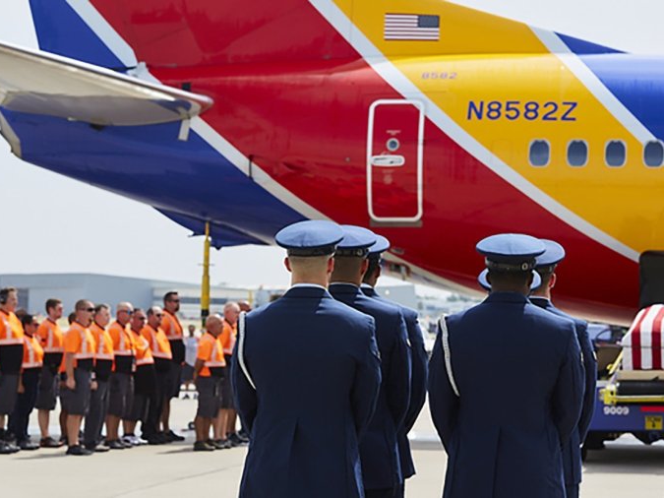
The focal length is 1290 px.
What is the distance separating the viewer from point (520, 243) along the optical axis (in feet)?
17.4

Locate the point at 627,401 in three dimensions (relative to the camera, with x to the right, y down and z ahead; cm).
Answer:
(269, 139, 1169)

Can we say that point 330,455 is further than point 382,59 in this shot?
No

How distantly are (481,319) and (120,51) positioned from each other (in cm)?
999

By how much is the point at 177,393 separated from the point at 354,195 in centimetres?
355

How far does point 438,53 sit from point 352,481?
9301mm

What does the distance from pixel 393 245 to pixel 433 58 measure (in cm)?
202

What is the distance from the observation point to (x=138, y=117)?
44.0ft

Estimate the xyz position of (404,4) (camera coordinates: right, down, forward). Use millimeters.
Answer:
(782, -2626, 13794)

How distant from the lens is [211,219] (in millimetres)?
13850

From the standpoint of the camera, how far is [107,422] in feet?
45.3

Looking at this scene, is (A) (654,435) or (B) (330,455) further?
(A) (654,435)

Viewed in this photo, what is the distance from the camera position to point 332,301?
4.93m

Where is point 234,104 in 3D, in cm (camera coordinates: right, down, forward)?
(-102, -151, 1348)

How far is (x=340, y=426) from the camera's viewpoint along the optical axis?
192 inches

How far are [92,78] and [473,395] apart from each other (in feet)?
25.7

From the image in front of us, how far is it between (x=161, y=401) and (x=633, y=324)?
5.45 m

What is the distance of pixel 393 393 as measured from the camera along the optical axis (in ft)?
18.3

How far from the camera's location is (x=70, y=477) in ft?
35.3

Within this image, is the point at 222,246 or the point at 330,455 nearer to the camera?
the point at 330,455

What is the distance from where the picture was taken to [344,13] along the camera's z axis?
45.4 feet
